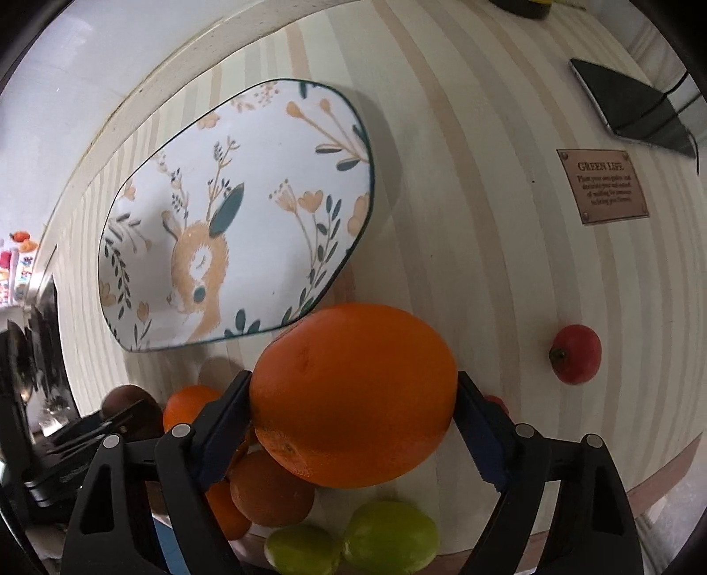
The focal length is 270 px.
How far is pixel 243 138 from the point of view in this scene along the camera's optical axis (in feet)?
0.501

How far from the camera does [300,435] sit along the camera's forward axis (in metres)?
0.077

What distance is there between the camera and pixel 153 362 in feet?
0.660

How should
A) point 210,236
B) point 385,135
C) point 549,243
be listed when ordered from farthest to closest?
point 210,236, point 385,135, point 549,243

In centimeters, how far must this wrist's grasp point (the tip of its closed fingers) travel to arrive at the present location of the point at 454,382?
5.3

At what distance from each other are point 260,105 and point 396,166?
0.332ft

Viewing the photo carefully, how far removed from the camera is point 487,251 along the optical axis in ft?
0.421

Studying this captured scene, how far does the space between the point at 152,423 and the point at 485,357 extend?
0.250 metres

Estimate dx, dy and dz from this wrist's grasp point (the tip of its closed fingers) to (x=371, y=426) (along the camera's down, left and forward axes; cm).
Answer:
(0.1, -0.5, -5.4)

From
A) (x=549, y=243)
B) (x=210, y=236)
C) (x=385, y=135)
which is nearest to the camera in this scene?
(x=549, y=243)

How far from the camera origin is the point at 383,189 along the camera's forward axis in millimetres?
141

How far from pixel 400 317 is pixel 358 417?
1.38 inches

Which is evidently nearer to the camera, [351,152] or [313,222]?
[351,152]

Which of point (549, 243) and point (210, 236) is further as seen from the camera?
point (210, 236)

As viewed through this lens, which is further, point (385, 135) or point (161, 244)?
point (161, 244)

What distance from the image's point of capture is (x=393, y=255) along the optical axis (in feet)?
0.464

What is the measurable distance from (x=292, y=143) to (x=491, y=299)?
5.66 inches

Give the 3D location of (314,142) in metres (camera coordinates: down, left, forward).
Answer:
(-0.090, 0.021, 0.138)

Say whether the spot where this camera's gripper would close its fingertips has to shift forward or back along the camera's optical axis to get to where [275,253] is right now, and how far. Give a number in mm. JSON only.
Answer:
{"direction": "forward", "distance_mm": 22}

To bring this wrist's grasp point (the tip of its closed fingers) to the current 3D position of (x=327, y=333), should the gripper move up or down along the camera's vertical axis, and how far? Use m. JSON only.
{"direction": "up", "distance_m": 0.026}

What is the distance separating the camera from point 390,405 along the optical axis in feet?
0.252

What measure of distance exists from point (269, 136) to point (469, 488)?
26.1 cm

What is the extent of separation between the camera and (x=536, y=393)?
123mm

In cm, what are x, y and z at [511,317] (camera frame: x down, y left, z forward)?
(0.9, -8.4, 12.6)

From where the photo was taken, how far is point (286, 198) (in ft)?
0.485

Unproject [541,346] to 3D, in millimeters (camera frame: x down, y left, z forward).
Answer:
(25, -104, 122)

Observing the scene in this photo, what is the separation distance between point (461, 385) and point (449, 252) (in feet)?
0.229
